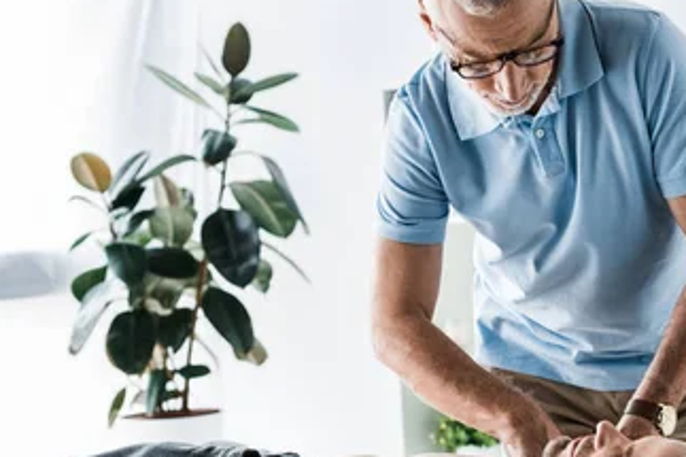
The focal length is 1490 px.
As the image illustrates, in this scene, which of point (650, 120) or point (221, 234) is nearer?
point (650, 120)

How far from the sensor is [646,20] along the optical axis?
1985 mm

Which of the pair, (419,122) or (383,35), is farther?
(383,35)

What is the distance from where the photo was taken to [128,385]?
3.85m

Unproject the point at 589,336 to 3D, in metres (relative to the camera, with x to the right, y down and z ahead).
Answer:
(0.35, 0.15, 2.12)

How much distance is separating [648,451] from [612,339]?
0.36 meters

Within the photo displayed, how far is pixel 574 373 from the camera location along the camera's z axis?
2132 mm

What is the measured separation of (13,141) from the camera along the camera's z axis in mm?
3656

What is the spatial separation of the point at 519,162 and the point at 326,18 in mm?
2085

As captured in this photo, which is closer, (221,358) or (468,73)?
(468,73)

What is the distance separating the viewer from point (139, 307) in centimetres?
348

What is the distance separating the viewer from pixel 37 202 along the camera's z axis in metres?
3.71

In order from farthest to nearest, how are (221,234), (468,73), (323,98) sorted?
1. (323,98)
2. (221,234)
3. (468,73)

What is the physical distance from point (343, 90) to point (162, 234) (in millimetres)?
765

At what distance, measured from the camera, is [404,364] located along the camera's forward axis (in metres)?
2.10

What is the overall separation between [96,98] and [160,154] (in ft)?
0.95

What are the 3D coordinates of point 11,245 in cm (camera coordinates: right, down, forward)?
(-83, 4, 367)

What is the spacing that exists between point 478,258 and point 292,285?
1.94 m

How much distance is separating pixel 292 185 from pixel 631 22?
7.29 feet

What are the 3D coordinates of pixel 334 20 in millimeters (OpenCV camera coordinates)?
(-23, -564, 4032)

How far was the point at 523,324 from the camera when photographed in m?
2.20

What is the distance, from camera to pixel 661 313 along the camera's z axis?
82.9 inches

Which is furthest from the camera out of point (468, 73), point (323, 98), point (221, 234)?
point (323, 98)
